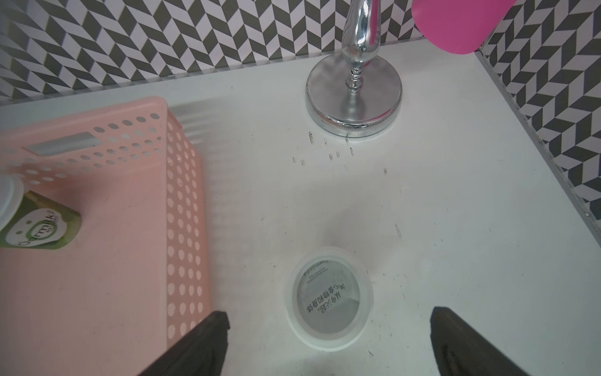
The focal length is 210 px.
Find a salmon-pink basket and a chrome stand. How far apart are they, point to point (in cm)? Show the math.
Salmon-pink basket: pixel (101, 300), depth ≈ 22.8 cm
Chrome stand: pixel (353, 82), depth ≈ 31.0 cm
Gap in the image plane ≈ 39.2 cm
Depth gap = 31.0 - 22.8 = 8.2 cm
Straight-line distance = √(gap in the image plane² + depth gap²) = √(39.2² + 8.2²) = 40.0 cm
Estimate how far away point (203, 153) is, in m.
0.30
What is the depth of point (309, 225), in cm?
26.1
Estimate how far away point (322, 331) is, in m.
0.16
